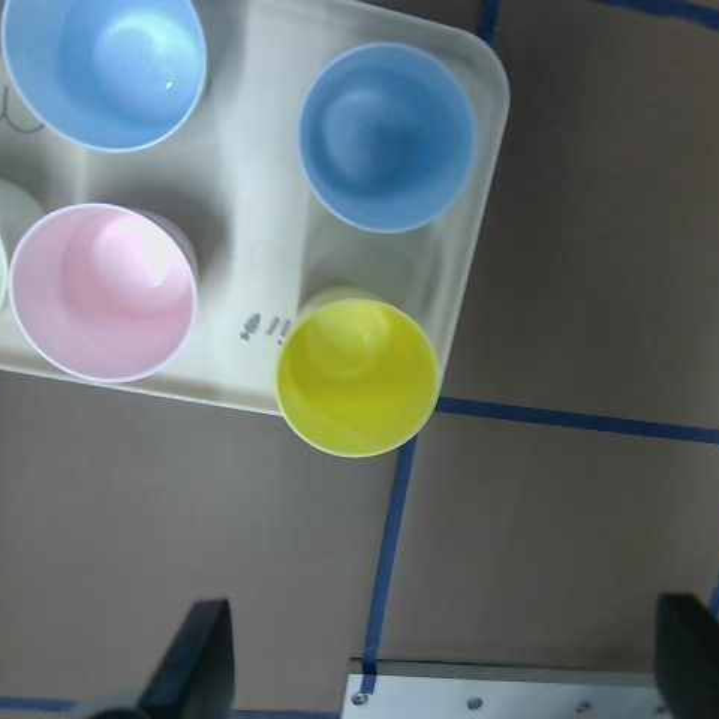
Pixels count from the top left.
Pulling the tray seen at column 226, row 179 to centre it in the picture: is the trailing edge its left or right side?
Left.

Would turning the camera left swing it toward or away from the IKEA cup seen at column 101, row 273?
Toward.

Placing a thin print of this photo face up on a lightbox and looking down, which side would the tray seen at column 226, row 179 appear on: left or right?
Left.

